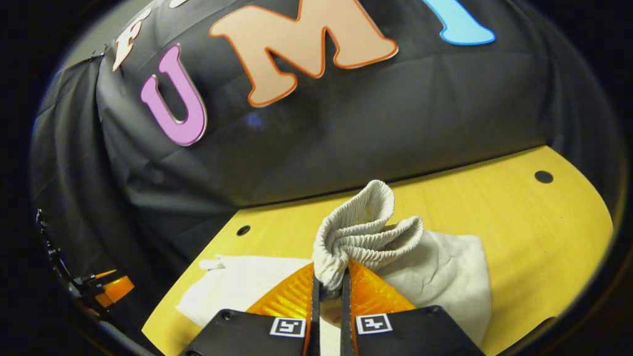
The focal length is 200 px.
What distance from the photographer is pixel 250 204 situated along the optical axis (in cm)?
68.4

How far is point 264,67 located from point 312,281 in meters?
0.47

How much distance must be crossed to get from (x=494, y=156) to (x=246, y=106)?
0.73m

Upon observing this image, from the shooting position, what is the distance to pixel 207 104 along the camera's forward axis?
1.479ft

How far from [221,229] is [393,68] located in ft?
2.85

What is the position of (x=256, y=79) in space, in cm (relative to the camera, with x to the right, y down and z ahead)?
(-14.8, -26.6, 40.8)

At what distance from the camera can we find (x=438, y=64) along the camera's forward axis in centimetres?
31.9

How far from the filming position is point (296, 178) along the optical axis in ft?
1.94

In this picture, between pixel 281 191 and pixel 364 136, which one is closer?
pixel 364 136

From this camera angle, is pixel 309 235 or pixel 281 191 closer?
pixel 309 235

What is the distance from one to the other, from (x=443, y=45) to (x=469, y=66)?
87 mm

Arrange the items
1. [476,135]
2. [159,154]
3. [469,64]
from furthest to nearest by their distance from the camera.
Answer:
1. [159,154]
2. [476,135]
3. [469,64]

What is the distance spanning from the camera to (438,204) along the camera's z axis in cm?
40.1

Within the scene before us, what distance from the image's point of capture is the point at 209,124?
0.49m

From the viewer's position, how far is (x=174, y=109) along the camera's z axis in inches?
17.34

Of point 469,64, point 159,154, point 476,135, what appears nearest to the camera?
point 469,64

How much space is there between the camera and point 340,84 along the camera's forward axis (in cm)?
40.4

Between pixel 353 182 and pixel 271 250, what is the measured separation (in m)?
0.31

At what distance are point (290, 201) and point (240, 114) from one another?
36.5cm

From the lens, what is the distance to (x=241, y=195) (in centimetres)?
65.8

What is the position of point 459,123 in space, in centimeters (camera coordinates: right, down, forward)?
(35.9, -15.7, 39.1)

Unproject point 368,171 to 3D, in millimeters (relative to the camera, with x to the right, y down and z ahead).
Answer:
(144, -20, 537)
